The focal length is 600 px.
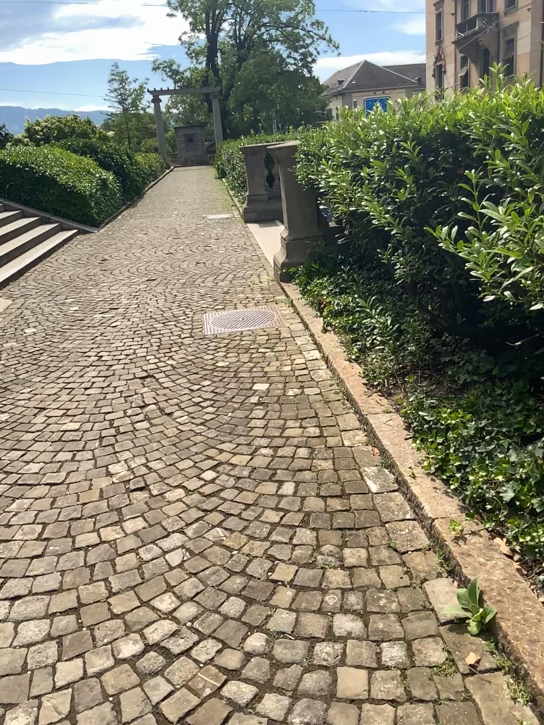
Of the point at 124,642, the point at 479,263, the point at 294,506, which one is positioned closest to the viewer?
the point at 124,642

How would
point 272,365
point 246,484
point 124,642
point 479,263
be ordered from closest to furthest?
point 124,642, point 479,263, point 246,484, point 272,365

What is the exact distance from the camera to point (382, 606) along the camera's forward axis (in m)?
1.91

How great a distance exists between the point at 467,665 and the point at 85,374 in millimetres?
3281

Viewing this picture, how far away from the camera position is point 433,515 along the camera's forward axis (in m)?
2.24

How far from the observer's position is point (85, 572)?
7.15 feet

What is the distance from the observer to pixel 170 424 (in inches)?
131

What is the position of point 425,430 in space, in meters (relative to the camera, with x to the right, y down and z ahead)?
(0.68, 0.34, 2.68)

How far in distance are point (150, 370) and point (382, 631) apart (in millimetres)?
2749

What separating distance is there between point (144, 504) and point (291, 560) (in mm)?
749

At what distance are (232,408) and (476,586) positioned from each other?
73.4 inches

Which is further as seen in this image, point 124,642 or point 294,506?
point 294,506

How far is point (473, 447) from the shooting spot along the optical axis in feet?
8.13

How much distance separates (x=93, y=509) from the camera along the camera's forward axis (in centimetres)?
256

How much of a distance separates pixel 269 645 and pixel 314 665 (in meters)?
0.15

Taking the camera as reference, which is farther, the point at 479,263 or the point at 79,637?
the point at 479,263

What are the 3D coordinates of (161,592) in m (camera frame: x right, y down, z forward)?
(-0.37, 0.81, 2.06)

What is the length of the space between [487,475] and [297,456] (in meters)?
0.92

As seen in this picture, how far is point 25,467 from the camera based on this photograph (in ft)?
9.88

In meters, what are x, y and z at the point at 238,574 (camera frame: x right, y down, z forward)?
(-0.11, 0.77, 2.12)

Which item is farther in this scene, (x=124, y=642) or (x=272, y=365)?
(x=272, y=365)

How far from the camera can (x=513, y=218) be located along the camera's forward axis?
183 centimetres

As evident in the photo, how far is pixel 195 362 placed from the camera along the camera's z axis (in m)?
4.29
